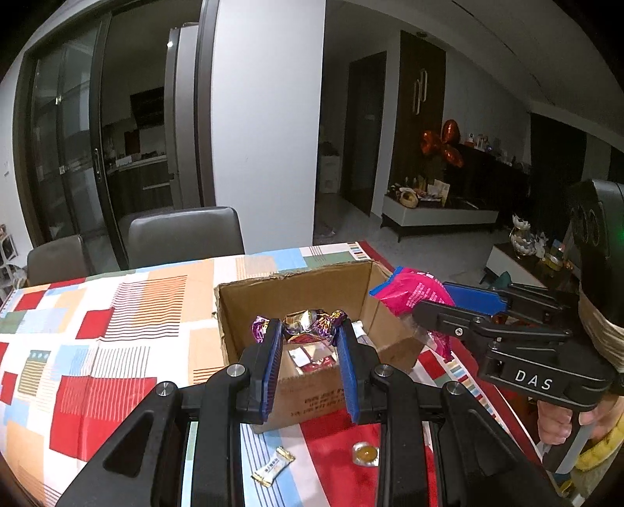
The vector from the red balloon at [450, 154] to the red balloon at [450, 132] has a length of 36.8 cm.
